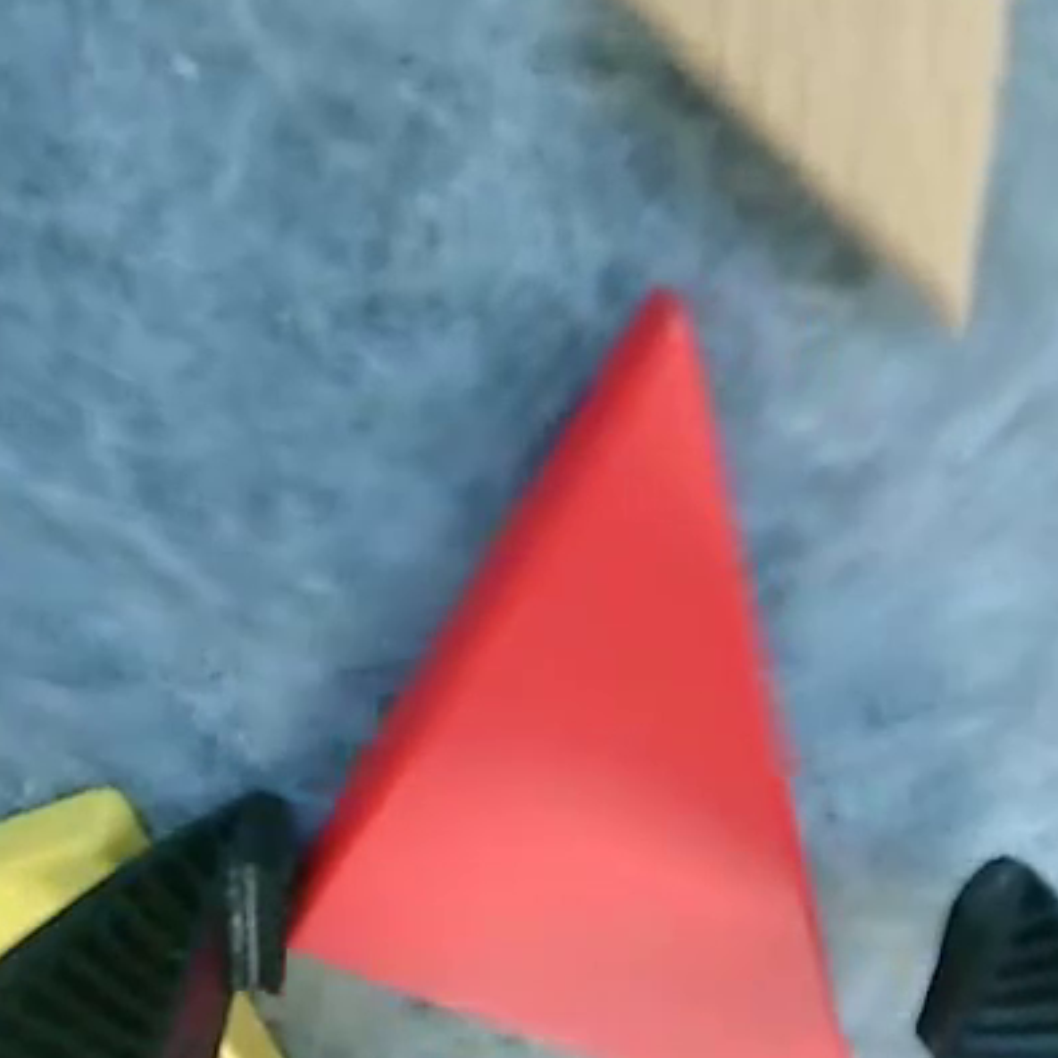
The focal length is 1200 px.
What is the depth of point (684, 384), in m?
0.086
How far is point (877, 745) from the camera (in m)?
0.113
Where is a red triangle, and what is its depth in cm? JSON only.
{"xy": [558, 853], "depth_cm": 10.8}
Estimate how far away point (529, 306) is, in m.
0.093
